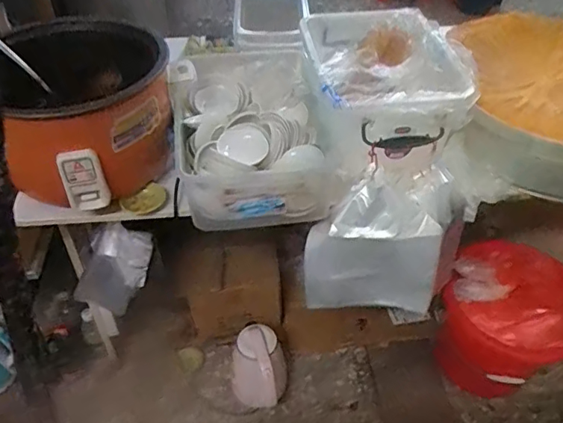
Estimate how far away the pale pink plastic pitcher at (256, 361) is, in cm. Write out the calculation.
Endpoints: (260, 323), (257, 408)
Actual size ~ 24.0 cm
Size in the image = sqrt((260 - 257)**2 + (408 - 323)**2) = 85 px
Focal length ~ 530 px
Depth = focal length * actual size / size in the image = 530 * 24.0 / 85 = 149.6 cm
